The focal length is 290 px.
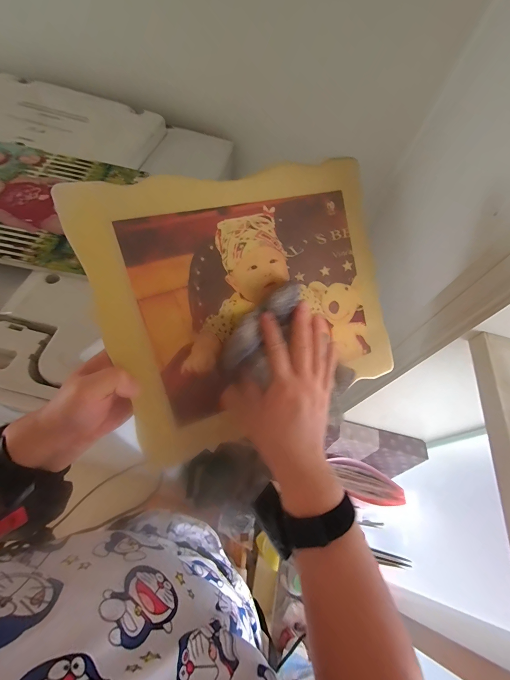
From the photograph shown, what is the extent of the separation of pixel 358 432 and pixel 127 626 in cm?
57.3

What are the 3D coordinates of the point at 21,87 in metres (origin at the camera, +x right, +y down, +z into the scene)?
(-0.467, -0.505, 0.572)

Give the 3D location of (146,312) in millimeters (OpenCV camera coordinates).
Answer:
(-99, -25, 261)

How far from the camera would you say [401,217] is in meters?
0.752

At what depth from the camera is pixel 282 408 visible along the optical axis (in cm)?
26.5

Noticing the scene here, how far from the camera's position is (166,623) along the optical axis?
0.214m

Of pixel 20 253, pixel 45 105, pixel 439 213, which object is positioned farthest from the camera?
pixel 439 213

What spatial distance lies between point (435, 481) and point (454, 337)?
20.07 inches

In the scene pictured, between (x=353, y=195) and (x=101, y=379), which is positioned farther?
(x=353, y=195)

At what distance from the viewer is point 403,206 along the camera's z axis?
0.739 metres

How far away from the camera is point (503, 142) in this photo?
571 mm

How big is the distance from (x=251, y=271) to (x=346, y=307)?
5.03 inches

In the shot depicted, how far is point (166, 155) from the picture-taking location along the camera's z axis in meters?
0.648

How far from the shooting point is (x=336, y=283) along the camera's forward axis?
33.6cm

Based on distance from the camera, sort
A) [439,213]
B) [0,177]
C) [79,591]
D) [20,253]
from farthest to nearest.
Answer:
[439,213]
[0,177]
[20,253]
[79,591]

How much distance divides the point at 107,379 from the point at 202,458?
1.500m

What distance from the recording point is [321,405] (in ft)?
0.947

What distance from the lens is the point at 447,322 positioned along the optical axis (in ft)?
1.172

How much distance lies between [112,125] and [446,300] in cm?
69.5

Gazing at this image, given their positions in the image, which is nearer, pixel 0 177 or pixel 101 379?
pixel 101 379

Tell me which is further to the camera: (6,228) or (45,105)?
(45,105)

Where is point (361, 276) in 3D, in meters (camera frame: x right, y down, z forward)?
(0.130, -0.077, 0.349)

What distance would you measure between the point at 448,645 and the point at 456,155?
2.680 ft
